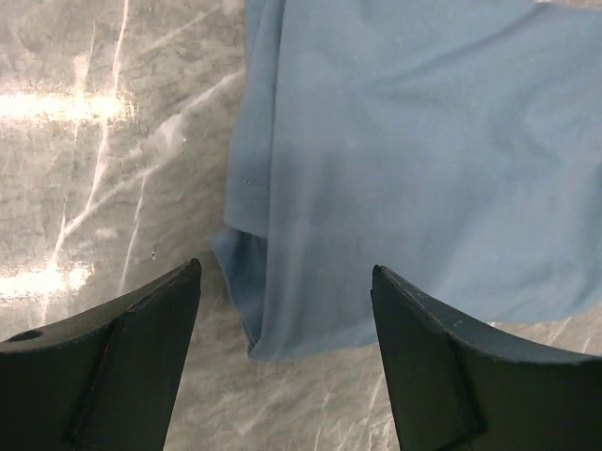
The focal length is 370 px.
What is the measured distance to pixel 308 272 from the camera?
189mm

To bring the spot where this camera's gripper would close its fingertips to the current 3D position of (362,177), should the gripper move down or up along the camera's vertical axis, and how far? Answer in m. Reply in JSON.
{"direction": "up", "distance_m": 0.045}

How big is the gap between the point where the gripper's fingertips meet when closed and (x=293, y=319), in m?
0.048

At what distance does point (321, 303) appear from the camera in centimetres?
19.2

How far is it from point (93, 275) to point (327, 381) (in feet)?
0.488

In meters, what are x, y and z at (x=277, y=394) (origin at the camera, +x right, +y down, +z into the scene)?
(-0.013, 0.100, 0.220)

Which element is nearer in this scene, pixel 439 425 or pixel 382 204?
pixel 439 425

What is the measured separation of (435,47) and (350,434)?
24.5 cm

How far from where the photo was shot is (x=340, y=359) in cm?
23.2

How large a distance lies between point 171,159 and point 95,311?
0.098 metres

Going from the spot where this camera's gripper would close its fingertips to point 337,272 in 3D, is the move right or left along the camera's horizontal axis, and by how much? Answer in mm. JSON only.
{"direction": "right", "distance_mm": 26}

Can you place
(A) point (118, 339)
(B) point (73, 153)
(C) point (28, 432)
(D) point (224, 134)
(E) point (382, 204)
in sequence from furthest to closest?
1. (E) point (382, 204)
2. (D) point (224, 134)
3. (B) point (73, 153)
4. (A) point (118, 339)
5. (C) point (28, 432)

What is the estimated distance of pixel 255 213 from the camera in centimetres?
18.4

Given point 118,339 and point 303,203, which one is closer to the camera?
point 118,339

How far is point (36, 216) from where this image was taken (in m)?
0.159

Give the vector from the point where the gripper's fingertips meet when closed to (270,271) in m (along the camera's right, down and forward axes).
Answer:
(-0.009, 0.004, 0.035)

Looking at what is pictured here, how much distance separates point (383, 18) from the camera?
0.605 ft

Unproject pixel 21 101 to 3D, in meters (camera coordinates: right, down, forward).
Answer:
(-0.115, -0.052, 0.150)

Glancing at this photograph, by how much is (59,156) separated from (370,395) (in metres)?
0.226

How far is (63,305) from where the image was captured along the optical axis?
0.169m

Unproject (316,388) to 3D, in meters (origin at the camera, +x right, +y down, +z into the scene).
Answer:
(0.011, 0.100, 0.229)

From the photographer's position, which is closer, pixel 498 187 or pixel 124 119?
pixel 124 119

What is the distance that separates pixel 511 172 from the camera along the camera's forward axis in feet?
0.728

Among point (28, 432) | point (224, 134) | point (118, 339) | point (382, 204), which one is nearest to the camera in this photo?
point (28, 432)

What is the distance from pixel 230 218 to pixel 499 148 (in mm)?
165

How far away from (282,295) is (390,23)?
0.149 m

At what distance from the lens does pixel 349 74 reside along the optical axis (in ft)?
0.609
